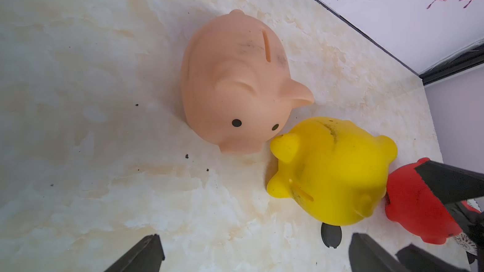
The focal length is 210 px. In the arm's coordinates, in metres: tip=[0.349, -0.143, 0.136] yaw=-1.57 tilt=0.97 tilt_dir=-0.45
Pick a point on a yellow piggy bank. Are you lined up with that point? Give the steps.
Yellow piggy bank: at (335, 161)
Spot straight below the gripper: (182, 231)
Offset right in the image ≈ 0.102 m
Offset up in the image ≈ 0.054 m
Image right, in the arm's axes = (cos(yaw), sin(yaw)) = (cos(-1.57), sin(-1.57)) = (0.001, -1.000)
Image up, in the arm's axes = (-sin(yaw), cos(yaw)) = (1.000, 0.001)
Move = offset right × image right + offset up × image up = 0.102 × (0.001, -1.000) + 0.054 × (1.000, 0.001) = (0.054, -0.102) m
Target = tip + move = (0.349, -0.143) + (0.054, -0.102) = (0.403, -0.245) m
Distance to move = √(0.054² + (-0.102)²) = 0.115 m
Lined up (within 0.02 m)? 0.115 ≥ 0.02, so no
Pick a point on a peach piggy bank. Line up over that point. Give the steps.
Peach piggy bank: at (242, 94)
Spot straight below the gripper: (182, 231)
Offset right in the image ≈ 0.006 m
Offset up in the image ≈ 0.088 m
Image right, in the arm's axes = (cos(yaw), sin(yaw)) = (cos(-1.57), sin(-1.57)) = (0.001, -1.000)
Image up, in the arm's axes = (-sin(yaw), cos(yaw)) = (1.000, 0.001)
Move = offset right × image right + offset up × image up = 0.006 × (0.001, -1.000) + 0.088 × (1.000, 0.001) = (0.088, -0.006) m
Target = tip + move = (0.349, -0.143) + (0.088, -0.006) = (0.437, -0.149) m
Distance to move = √(0.088² + (-0.006)²) = 0.088 m
Lined up before the move (within 0.02 m)? 0.088 ≥ 0.02, so no
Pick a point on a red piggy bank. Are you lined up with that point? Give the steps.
Red piggy bank: at (413, 208)
Spot straight below the gripper: (182, 231)
Offset right in the image ≈ 0.342 m
Offset up in the image ≈ 0.021 m
Image right, in the arm's axes = (cos(yaw), sin(yaw)) = (cos(-1.57), sin(-1.57)) = (0.001, -1.000)
Image up, in the arm's axes = (-sin(yaw), cos(yaw)) = (1.000, 0.001)
Move = offset right × image right + offset up × image up = 0.342 × (0.001, -1.000) + 0.021 × (1.000, 0.001) = (0.021, -0.342) m
Target = tip + move = (0.349, -0.143) + (0.021, -0.342) = (0.370, -0.485) m
Distance to move = √(0.021² + (-0.342)²) = 0.343 m
Lined up (within 0.02 m)? 0.343 ≥ 0.02, so no
